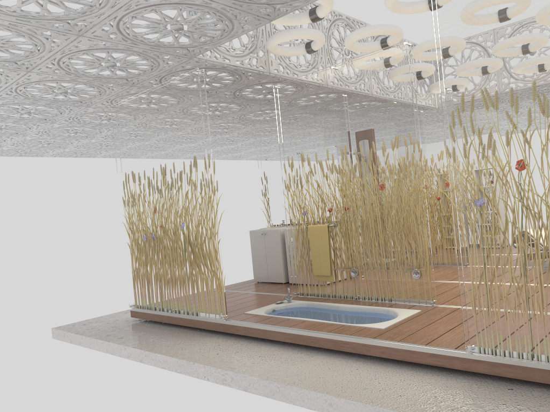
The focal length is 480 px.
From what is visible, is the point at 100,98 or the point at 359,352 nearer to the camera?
the point at 359,352

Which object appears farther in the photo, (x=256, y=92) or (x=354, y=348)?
(x=256, y=92)

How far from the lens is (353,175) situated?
519 centimetres

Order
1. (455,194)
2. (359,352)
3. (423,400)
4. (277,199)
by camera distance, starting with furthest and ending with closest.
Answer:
(277,199), (359,352), (455,194), (423,400)

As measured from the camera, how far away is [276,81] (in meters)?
6.41

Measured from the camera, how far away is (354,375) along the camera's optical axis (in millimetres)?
3470

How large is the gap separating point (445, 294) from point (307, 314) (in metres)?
1.52

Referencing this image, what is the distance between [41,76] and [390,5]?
12.5 feet

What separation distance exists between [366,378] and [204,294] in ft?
7.21

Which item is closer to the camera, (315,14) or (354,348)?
(354,348)

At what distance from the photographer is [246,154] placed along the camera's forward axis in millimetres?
14119

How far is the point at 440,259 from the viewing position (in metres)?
7.19

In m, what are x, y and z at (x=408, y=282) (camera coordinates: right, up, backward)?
(1.34, -0.77, -4.82)

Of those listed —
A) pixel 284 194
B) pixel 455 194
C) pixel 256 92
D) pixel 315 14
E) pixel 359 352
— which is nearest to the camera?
pixel 455 194

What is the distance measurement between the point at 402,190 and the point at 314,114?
141 cm

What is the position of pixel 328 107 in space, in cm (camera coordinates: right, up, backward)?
(60, 111, -536)

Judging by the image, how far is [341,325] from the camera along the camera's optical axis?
167 inches

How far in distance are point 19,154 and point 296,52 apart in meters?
7.25

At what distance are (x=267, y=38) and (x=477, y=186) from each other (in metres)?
3.90

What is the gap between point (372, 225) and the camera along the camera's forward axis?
16.6 ft

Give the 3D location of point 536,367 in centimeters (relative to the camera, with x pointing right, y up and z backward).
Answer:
(159, -99, -292)

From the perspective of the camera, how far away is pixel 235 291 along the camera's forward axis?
261 inches

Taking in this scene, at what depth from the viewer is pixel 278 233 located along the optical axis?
693 cm
